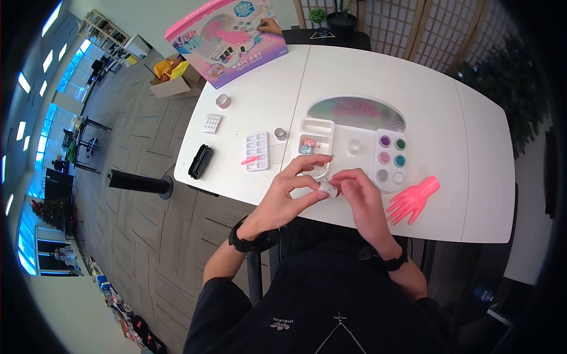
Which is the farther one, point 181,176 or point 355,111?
point 181,176

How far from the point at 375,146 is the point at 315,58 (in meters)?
0.381

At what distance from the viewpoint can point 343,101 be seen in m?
0.426

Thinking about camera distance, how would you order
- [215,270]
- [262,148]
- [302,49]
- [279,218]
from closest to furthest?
[279,218] < [215,270] < [262,148] < [302,49]

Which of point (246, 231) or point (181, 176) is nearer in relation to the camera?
point (246, 231)

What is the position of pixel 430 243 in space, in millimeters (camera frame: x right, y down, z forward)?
(444, 210, 371)

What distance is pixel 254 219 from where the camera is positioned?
12.10 inches

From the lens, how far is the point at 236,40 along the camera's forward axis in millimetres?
452

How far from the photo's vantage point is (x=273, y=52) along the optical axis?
54.9 cm

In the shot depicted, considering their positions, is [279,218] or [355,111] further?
[355,111]

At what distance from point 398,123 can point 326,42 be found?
917 mm

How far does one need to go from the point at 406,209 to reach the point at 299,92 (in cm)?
46.4

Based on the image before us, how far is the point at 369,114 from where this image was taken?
16.35 inches

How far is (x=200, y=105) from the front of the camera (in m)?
0.623

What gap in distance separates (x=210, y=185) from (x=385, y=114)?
0.558 meters

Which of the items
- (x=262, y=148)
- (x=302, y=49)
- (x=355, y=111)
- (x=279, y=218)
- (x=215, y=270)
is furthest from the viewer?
(x=302, y=49)

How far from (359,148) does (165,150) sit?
202.8 cm

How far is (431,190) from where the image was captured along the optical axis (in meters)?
0.346

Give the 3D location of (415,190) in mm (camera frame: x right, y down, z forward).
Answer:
(346, 45, 373)

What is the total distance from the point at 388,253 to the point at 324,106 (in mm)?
371

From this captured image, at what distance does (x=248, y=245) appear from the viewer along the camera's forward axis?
0.334 meters

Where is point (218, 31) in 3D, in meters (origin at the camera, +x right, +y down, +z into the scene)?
(-0.185, -0.421, 0.395)

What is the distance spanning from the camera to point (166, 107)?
6.094 ft
